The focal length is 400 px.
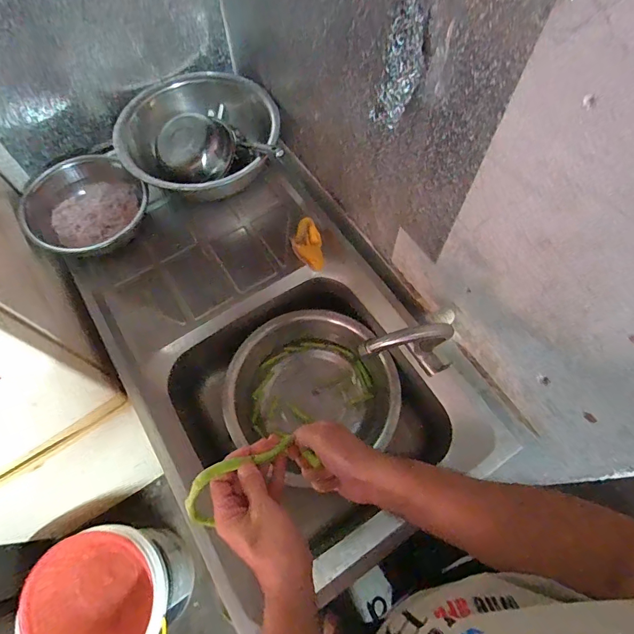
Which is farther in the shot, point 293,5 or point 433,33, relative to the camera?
point 293,5

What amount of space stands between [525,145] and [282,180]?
2.038 feet

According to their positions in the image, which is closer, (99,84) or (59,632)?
(99,84)

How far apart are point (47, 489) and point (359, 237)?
1.029 metres

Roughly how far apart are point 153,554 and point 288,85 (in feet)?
3.775

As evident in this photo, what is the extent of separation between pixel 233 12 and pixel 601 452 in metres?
1.057

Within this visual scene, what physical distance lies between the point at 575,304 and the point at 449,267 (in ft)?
0.673

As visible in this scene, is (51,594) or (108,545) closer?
(51,594)

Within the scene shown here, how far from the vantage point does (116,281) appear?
31.07 inches

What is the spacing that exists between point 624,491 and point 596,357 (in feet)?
0.759

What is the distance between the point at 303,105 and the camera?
77.7 cm

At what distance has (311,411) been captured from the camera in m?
0.866

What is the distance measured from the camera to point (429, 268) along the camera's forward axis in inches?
26.23

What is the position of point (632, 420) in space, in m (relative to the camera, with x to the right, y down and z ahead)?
(0.361, 0.119, 0.454)

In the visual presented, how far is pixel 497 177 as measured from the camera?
445 mm

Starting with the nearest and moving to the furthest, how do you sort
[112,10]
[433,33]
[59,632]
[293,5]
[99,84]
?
1. [433,33]
2. [293,5]
3. [112,10]
4. [99,84]
5. [59,632]

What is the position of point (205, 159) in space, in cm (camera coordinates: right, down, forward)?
(-24.4, -34.2, 86.2)

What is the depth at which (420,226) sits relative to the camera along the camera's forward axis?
62.9 cm

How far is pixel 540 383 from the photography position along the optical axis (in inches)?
22.29

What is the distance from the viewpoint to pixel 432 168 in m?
0.535

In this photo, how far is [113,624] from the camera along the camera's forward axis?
3.384 ft

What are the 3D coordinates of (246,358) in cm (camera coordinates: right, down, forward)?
(-15.1, 8.9, 84.2)

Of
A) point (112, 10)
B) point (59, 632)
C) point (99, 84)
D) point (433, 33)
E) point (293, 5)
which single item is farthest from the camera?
point (59, 632)
